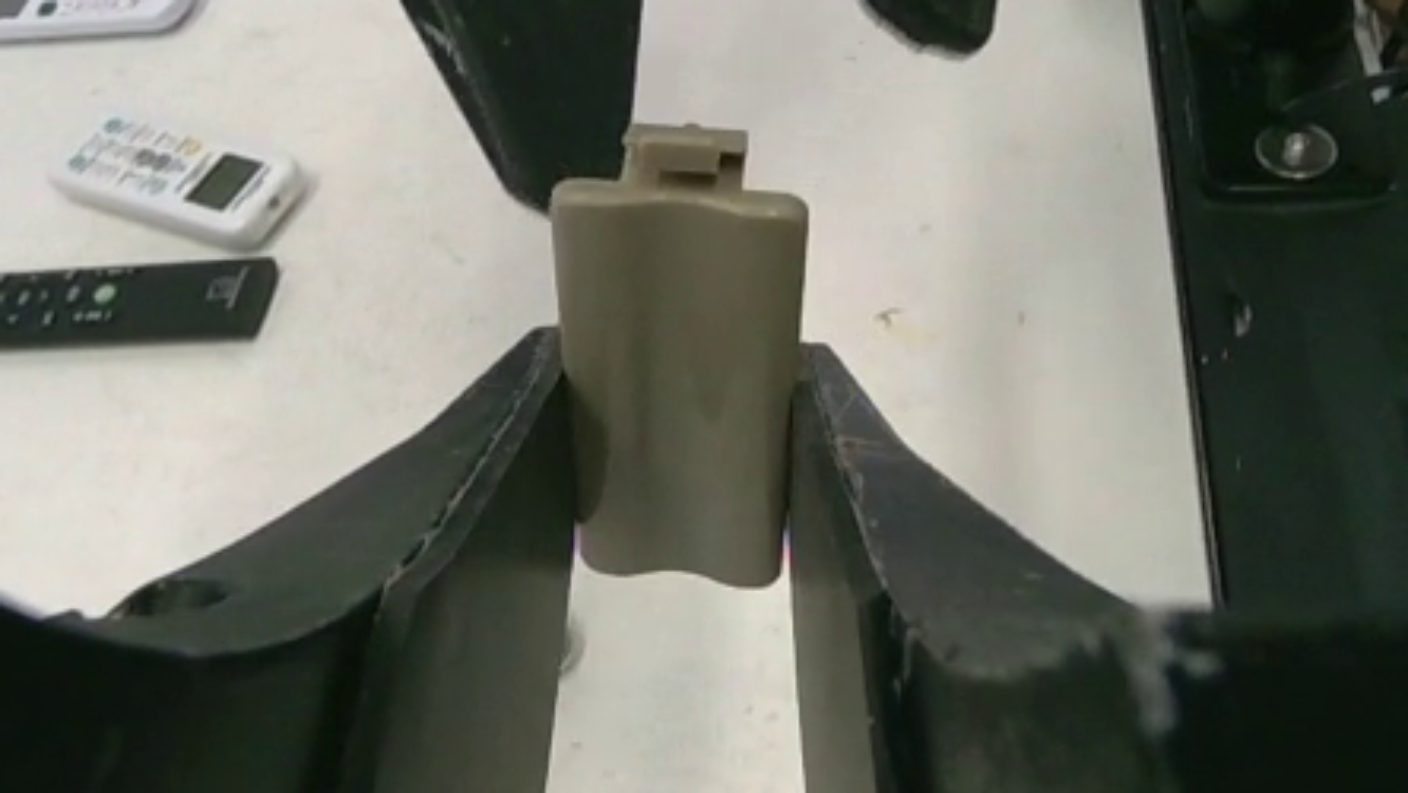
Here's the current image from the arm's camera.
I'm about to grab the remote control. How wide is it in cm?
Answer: 2.4 centimeters
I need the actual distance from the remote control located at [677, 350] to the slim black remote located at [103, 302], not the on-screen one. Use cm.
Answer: 48.4 centimeters
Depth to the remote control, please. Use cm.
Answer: 12.4 centimeters
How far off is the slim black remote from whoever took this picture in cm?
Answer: 53.1 centimeters
